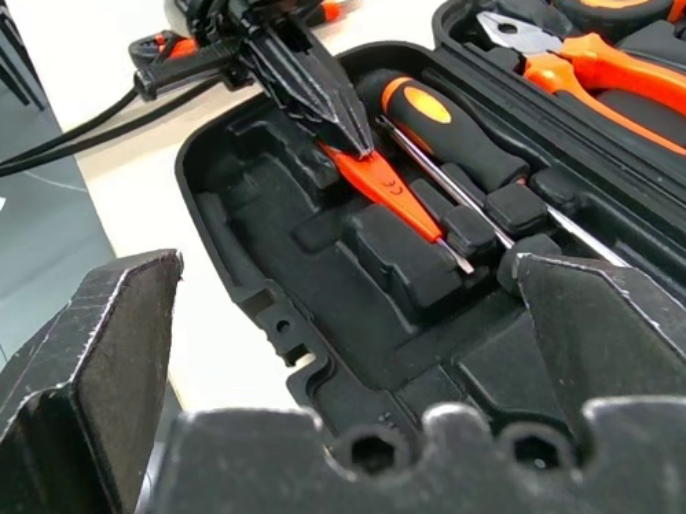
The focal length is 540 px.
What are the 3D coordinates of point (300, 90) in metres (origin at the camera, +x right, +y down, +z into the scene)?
(-0.019, -0.075, 0.243)

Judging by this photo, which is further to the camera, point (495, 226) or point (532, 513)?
point (495, 226)

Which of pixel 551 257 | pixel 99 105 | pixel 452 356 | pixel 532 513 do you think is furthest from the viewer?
pixel 99 105

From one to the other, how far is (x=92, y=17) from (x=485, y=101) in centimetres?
32.9

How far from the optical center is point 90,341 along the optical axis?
2.44 inches

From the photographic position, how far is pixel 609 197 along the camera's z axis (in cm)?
21.1

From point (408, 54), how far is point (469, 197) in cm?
9.4

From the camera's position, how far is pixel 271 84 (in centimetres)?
25.5

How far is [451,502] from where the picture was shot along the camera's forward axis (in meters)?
0.044

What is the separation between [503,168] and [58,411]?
0.664 ft

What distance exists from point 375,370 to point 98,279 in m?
0.138

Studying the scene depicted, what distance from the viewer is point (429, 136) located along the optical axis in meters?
0.246

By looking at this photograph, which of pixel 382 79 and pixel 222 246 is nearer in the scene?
pixel 222 246

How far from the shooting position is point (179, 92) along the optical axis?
317 millimetres

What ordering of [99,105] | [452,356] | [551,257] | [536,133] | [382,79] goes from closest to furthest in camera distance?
[551,257]
[452,356]
[536,133]
[382,79]
[99,105]

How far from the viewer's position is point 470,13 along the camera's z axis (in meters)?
0.295

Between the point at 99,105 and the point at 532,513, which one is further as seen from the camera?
the point at 99,105

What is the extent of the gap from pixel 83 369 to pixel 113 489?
0.054 feet

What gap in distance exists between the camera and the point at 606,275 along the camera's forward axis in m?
0.077

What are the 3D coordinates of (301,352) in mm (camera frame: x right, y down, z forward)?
(-15, 33, 190)

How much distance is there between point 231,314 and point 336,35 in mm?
197

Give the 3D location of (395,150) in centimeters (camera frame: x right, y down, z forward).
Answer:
(2.4, -5.0, 25.6)

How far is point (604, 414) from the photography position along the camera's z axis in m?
0.053
